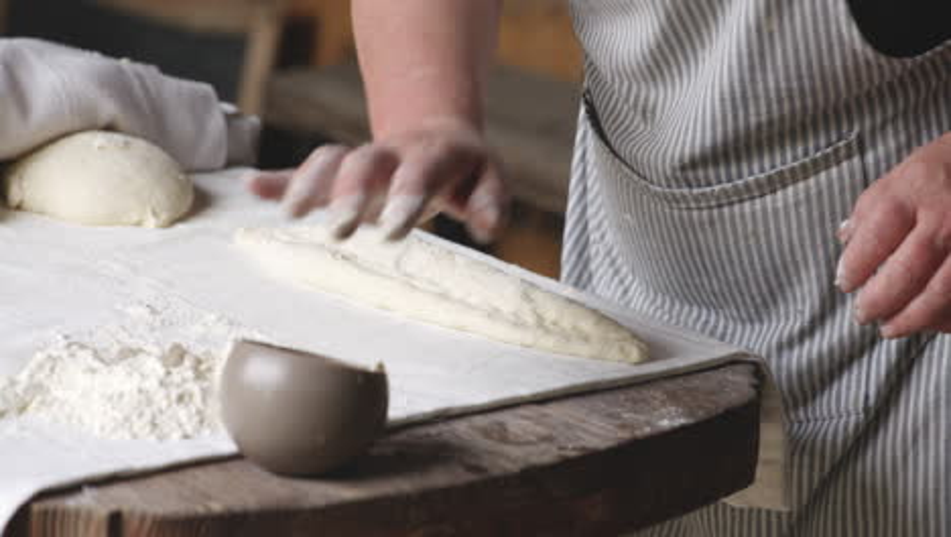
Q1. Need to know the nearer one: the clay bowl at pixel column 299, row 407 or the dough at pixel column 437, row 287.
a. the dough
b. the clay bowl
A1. b. the clay bowl

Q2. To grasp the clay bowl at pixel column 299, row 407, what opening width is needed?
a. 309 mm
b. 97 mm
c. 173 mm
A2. b. 97 mm

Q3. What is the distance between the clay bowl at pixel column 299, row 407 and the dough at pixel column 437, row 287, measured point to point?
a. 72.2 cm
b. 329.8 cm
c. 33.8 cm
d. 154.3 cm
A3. c. 33.8 cm

